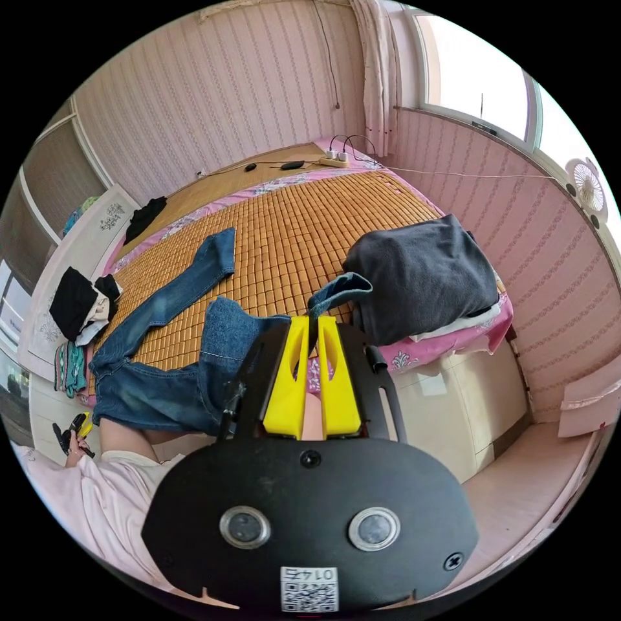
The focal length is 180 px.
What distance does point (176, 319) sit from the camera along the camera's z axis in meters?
0.476

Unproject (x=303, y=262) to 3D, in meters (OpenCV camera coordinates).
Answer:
(-0.023, -0.152, 0.486)

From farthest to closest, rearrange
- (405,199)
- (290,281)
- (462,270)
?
(405,199) → (290,281) → (462,270)

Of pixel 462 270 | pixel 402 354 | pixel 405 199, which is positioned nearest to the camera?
pixel 462 270

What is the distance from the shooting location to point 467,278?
0.255 m

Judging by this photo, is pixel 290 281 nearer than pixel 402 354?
No

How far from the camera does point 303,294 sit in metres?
0.439

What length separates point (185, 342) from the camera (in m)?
0.432

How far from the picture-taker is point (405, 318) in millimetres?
294

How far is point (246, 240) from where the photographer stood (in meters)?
0.585

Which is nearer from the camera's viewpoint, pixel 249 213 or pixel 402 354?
pixel 402 354

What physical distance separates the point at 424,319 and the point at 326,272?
0.874 feet

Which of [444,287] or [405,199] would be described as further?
[405,199]

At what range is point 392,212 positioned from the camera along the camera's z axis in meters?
0.548

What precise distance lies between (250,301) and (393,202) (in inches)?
25.10

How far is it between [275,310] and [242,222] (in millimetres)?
474

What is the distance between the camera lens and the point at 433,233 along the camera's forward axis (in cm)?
30.1

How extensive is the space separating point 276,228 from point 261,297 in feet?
0.949

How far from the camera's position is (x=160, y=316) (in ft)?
1.558

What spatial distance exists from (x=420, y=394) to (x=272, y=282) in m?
0.810

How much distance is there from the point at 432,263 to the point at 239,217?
0.740 meters

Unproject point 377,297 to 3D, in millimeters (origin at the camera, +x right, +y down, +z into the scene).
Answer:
(123, -38, 326)

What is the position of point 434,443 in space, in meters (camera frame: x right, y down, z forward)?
(0.574, 0.587, 0.612)
